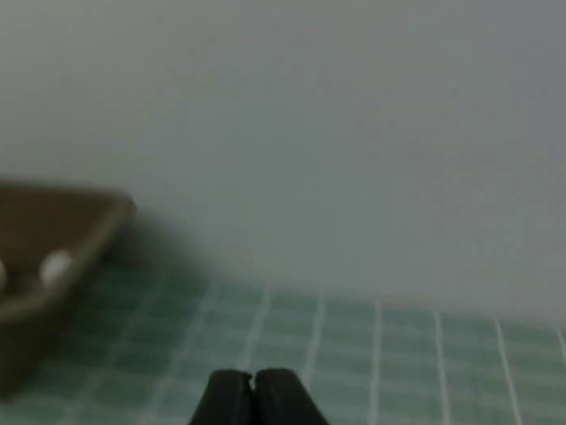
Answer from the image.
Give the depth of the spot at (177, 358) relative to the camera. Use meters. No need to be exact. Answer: ~0.55 m
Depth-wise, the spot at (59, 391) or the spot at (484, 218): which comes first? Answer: the spot at (59, 391)
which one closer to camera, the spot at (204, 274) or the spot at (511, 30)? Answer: the spot at (511, 30)
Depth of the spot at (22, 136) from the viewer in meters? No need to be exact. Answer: ~0.62 m
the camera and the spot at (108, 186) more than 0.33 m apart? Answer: yes
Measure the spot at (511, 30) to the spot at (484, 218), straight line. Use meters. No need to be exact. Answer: ~0.15 m
